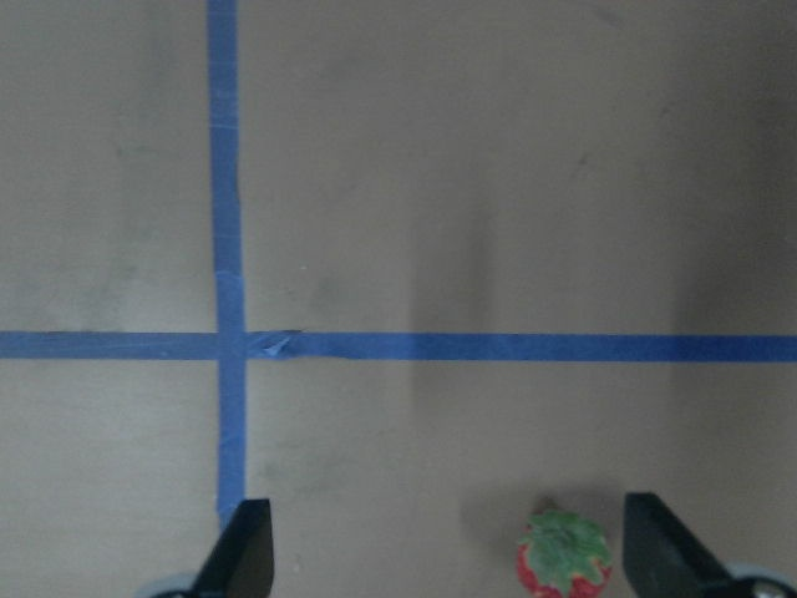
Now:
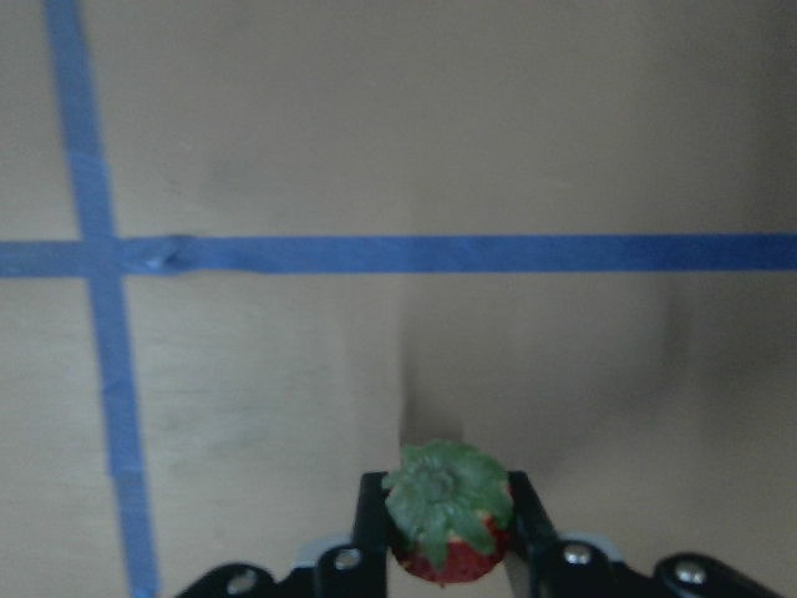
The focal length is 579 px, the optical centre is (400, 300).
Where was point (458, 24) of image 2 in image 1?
[501, 191]
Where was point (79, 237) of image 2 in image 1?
[216, 330]
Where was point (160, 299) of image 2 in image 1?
[271, 377]
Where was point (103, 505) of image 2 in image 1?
[211, 536]
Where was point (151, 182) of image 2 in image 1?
[273, 291]
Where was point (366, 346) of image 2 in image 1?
[424, 415]
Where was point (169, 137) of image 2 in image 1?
[290, 260]
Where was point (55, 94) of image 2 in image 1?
[208, 226]
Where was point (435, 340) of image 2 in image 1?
[475, 412]
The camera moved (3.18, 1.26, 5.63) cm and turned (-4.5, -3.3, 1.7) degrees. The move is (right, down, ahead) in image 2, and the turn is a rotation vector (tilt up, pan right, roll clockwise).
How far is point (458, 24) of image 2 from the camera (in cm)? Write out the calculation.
Match in image 1: (501, 191)
Lens distortion: small
With the camera's turn undone = (501, 191) rotated by (4.5, 3.3, -1.7) degrees = (534, 138)
Disparity in y = 138 - 24 = 114 px
Pixels from centre = 138 - 300 = -162 px
Depth = (focal length × move down - pixels from centre × move ahead) / disparity = (579 × 1.26 - (-162) × 5.63) / 114 = (729.54 - (-912.06)) / 114 = 1641.6 / 114 = 14.4 cm
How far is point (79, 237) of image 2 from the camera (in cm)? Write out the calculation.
Match in image 1: (216, 330)
Lens distortion: small
With the camera's turn undone = (216, 330) rotated by (4.5, 3.3, -1.7) degrees = (253, 289)
Disparity in x = 253 - 79 = 174 px
Pixels from centre = 253 - 400 = -147 px
Depth = (focal length × move right - pixels from centre × move ahead) / disparity = (579 × 3.18 - (-147) × 5.63) / 174 = (1841.22 - (-827.61)) / 174 = 2668.83 / 174 = 15.3 cm
